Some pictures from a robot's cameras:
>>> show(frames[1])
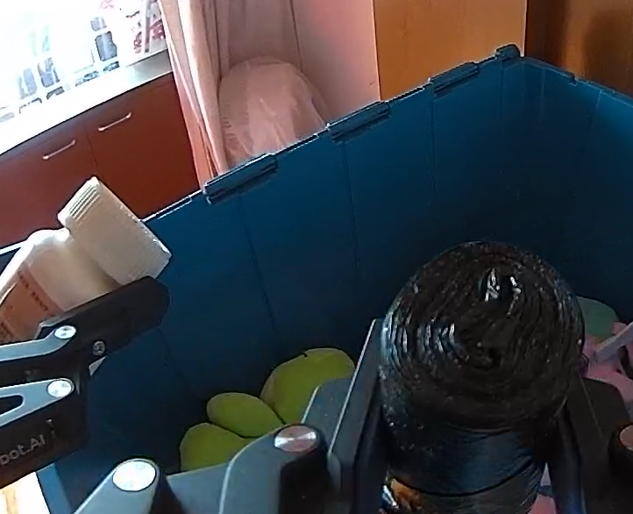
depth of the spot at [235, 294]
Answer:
46.3 centimetres
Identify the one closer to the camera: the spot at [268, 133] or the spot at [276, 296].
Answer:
The spot at [276, 296]
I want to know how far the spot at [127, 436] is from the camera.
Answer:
44.8 centimetres
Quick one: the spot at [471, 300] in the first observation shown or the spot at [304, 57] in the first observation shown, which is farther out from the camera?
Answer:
The spot at [304, 57] in the first observation shown
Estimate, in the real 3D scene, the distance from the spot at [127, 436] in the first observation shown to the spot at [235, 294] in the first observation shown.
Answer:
16.8 centimetres
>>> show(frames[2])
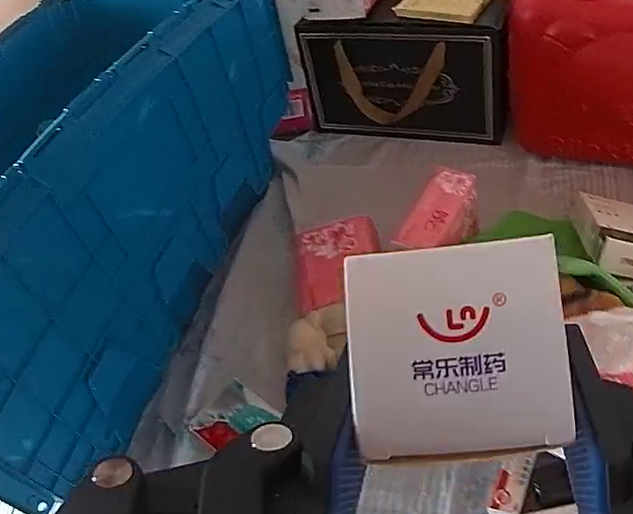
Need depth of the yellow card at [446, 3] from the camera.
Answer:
62.5 centimetres
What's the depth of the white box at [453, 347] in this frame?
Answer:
8.4 centimetres
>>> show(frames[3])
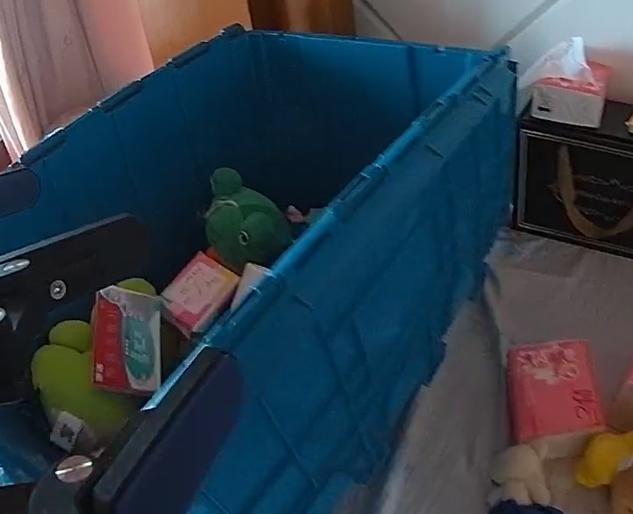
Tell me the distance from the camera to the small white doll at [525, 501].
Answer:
42.0 centimetres
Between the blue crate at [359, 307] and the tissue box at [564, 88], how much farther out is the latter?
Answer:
22.0 centimetres
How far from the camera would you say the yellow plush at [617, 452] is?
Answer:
41.5 centimetres
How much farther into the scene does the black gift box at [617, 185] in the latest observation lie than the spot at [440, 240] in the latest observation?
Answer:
15.9 centimetres
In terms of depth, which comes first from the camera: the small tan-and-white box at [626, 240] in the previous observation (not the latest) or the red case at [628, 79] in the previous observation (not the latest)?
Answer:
The small tan-and-white box
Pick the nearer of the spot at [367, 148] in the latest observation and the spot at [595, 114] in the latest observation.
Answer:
The spot at [595, 114] in the latest observation
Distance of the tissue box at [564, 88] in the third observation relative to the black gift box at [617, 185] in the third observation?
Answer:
14.2 centimetres
